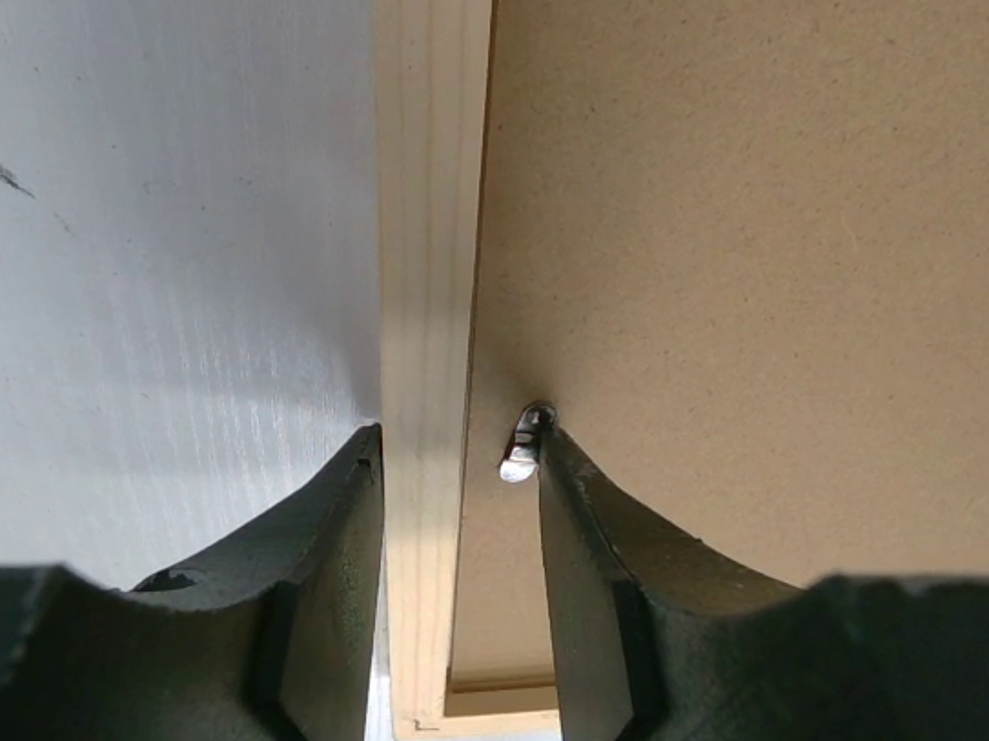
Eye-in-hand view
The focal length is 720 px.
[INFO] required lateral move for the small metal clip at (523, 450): Right.
